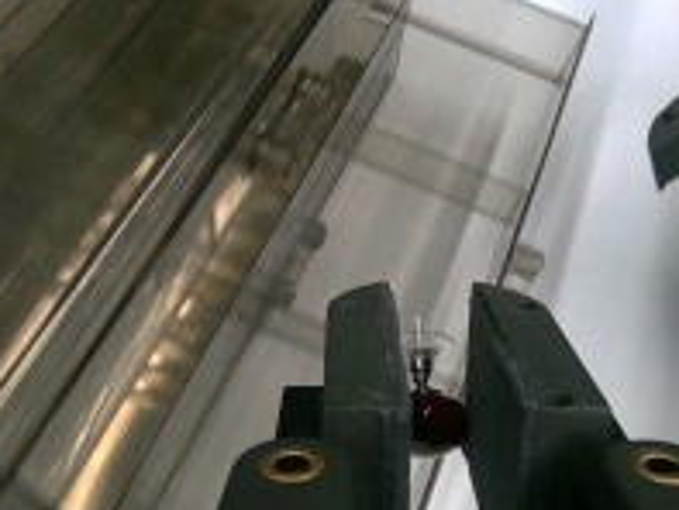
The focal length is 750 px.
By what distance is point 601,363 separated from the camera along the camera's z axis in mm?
261

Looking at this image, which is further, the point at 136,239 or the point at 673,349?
the point at 673,349

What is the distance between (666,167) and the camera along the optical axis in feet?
0.721

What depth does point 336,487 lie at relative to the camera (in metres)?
0.066

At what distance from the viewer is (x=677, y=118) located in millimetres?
213

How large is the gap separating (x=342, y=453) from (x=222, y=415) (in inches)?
7.02

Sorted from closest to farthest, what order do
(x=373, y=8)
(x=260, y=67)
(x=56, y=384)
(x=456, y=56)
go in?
(x=56, y=384)
(x=260, y=67)
(x=373, y=8)
(x=456, y=56)

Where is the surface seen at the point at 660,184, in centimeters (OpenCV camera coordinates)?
(9.8, -2.1, 22.7)

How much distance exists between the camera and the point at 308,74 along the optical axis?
0.660 ft

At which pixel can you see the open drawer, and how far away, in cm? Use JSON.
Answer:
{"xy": [446, 211], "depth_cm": 29.1}

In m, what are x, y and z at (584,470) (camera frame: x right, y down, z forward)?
(0.024, 0.021, 0.072)

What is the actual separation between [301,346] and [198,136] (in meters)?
0.108

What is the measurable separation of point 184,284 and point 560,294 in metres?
0.153

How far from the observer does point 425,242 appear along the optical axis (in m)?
0.282

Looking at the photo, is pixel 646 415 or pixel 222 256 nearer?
pixel 222 256

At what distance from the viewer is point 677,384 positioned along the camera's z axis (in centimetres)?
25.9

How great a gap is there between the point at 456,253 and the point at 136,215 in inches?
6.02

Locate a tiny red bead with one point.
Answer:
[429,411]

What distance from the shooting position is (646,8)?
0.362 meters
